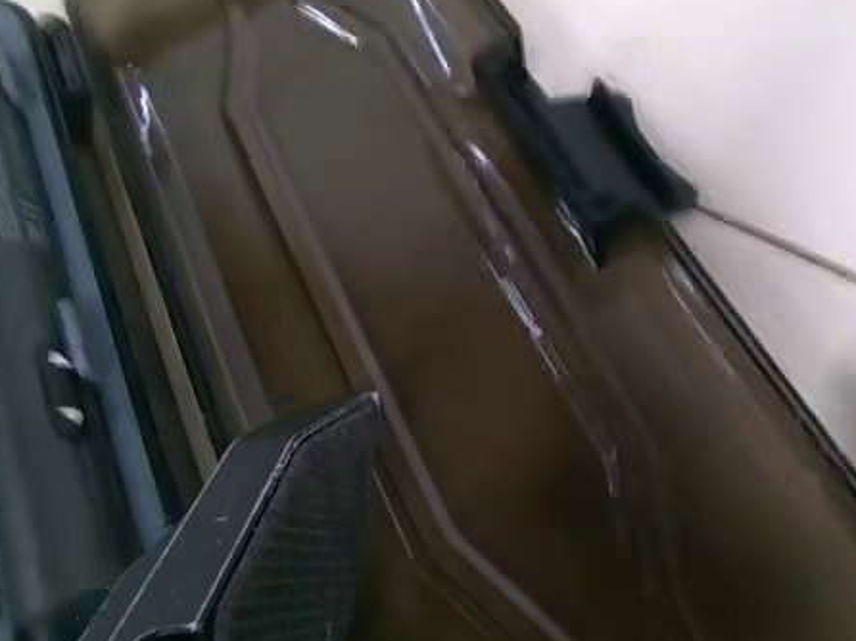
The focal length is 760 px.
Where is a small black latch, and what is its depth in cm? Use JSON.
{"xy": [588, 148], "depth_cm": 13.7}
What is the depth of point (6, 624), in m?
0.098
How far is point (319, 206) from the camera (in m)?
0.144
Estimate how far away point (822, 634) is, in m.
0.100
